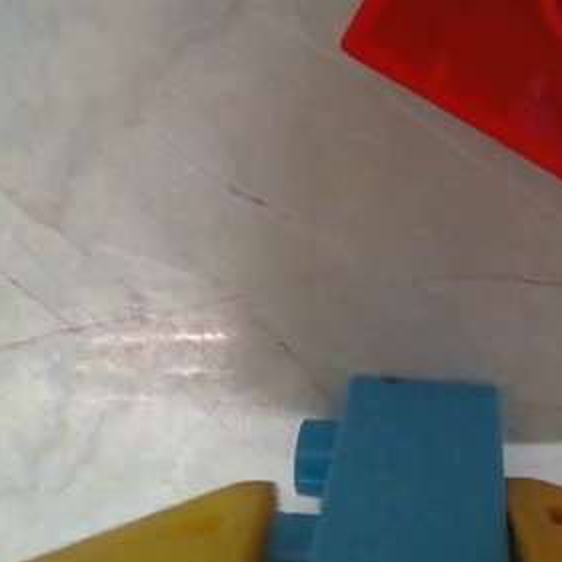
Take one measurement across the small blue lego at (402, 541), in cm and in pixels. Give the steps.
Actual size ~ 2.4 cm
Edge pixels: (271, 541), (507, 541)
Size in the image = 507 - 271 = 236 px
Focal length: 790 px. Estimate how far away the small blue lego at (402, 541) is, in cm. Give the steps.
Distance = focal length * actual size / size in the image = 790 * 2.4 / 236 = 8.0 cm
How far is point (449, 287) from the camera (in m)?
0.095
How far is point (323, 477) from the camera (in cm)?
9.4
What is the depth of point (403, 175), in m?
0.089
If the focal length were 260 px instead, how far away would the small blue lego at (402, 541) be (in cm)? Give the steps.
Distance = focal length * actual size / size in the image = 260 * 2.4 / 236 = 2.6 cm
